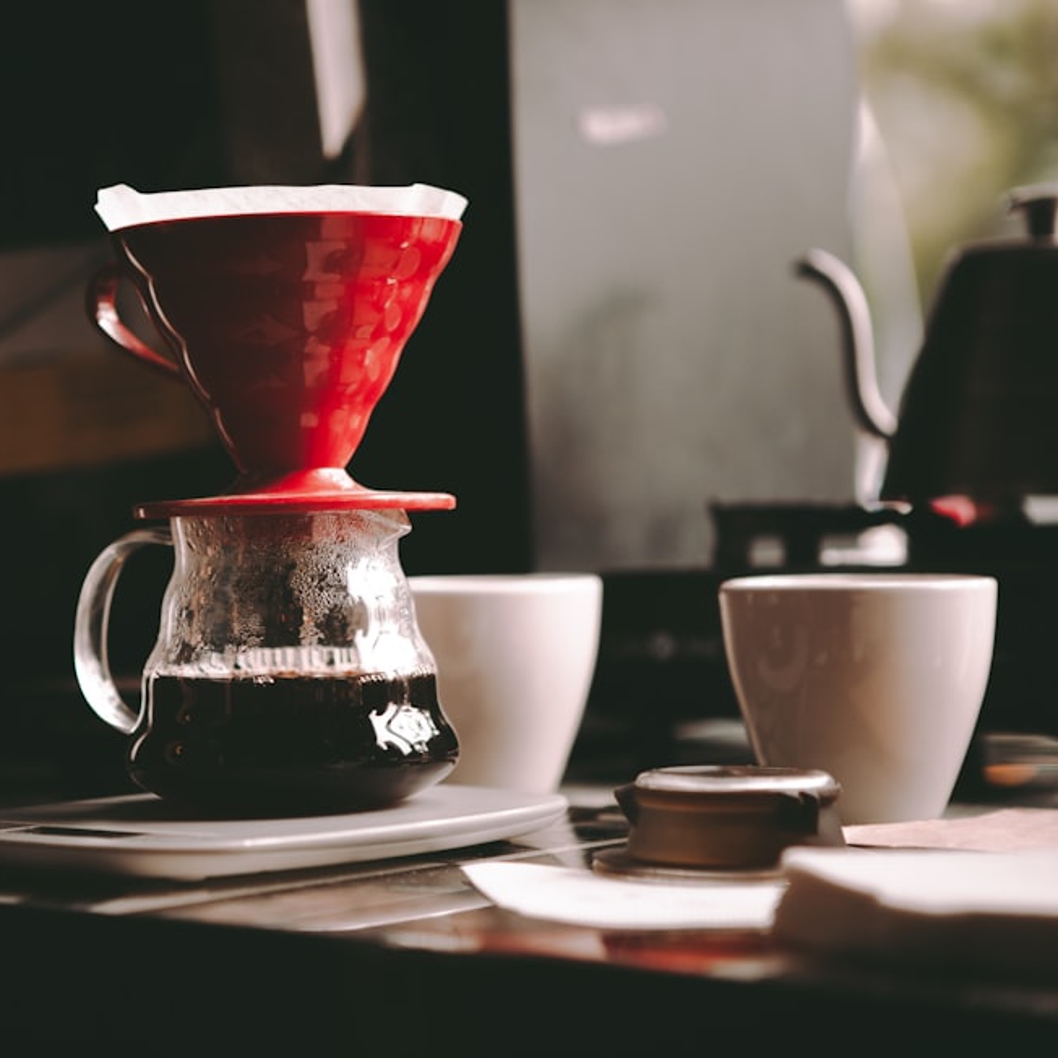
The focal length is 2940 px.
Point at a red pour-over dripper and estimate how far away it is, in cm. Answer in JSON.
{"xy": [281, 325], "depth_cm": 94.9}
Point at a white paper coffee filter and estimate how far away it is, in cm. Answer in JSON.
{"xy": [273, 203], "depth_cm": 96.8}
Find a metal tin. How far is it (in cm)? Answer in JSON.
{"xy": [721, 818], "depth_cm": 86.4}
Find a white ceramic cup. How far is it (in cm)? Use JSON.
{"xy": [862, 679], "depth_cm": 101.7}
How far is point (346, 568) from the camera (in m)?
0.968
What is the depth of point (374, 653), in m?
0.961
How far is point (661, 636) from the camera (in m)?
1.284
